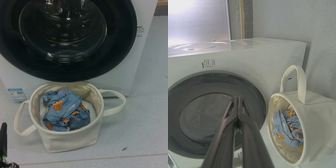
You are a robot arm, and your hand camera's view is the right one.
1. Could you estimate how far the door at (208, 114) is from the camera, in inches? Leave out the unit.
20.7
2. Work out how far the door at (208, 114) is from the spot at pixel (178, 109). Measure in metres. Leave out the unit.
0.144
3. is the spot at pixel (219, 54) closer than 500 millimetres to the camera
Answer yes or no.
Yes.
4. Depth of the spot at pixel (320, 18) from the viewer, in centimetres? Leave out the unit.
49.6
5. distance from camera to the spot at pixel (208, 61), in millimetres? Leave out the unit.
398
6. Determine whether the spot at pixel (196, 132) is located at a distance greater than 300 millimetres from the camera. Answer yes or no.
Yes.
